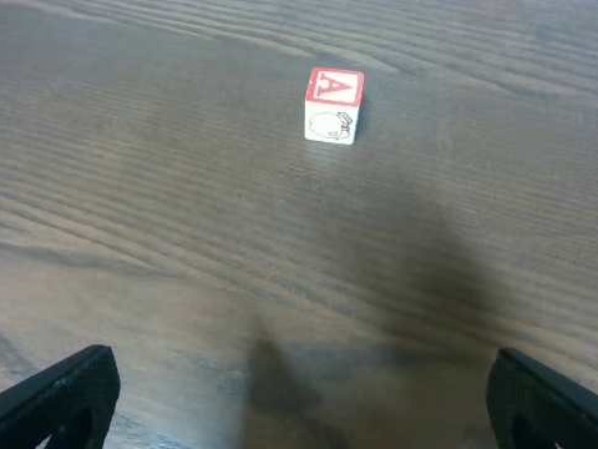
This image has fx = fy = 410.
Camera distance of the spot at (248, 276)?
Around 203 mm.

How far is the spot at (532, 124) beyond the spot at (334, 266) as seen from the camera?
Around 48 mm.

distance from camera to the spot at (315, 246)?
Around 211 mm.

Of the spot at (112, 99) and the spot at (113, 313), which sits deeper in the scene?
The spot at (112, 99).

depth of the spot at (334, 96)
Around 225 mm.

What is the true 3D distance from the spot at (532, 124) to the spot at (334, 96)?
Around 131 mm.

